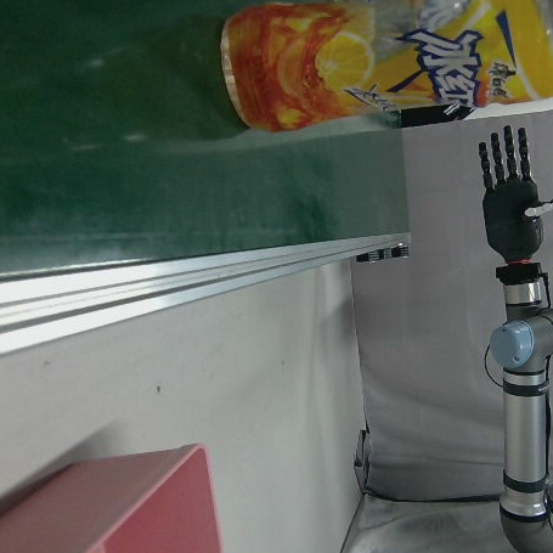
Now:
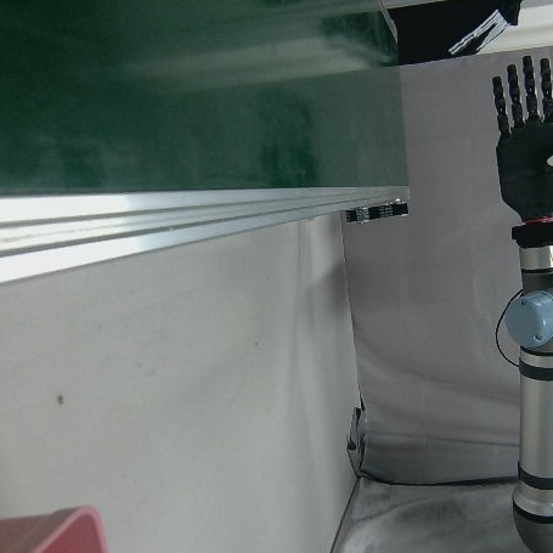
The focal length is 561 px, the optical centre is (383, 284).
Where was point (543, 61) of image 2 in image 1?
[521, 130]
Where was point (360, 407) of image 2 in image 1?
[365, 429]
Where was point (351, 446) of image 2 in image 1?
[358, 463]
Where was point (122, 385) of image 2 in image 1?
[193, 384]
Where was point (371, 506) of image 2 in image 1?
[375, 518]
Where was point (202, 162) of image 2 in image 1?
[292, 230]
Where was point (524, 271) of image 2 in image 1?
[508, 305]
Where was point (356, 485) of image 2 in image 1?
[362, 500]
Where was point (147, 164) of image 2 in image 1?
[274, 234]
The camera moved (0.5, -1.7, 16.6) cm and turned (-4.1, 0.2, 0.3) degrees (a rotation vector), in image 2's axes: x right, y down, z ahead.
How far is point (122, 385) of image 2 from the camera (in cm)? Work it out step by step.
Match in image 1: (193, 384)
Lens distortion: small
With the camera's turn undone = (193, 384) rotated by (4.1, -0.2, -0.3) degrees = (193, 344)
Parallax in x = 193 - 122 = 71 px
Pixels from centre = 193 - 383 = -190 px
Depth = (focal length * move right - pixels from centre * move ahead) / parallax = (561 * 0.5 - (-190) * 16.6) / 71 = (280.5 - (-3154)) / 71 = 3434.5 / 71 = 48.4 cm
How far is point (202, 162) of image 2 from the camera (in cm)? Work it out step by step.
Match in image 1: (292, 230)
Lens distortion: small
With the camera's turn undone = (292, 230) rotated by (4.1, -0.2, -0.3) degrees = (289, 190)
Parallax in x = 289 - 202 = 87 px
Pixels from centre = 289 - 383 = -94 px
Depth = (focal length * move right - pixels from centre * move ahead) / parallax = (561 * 0.5 - (-94) * 16.6) / 87 = (280.5 - (-1560.4)) / 87 = 1840.9 / 87 = 21.2 cm
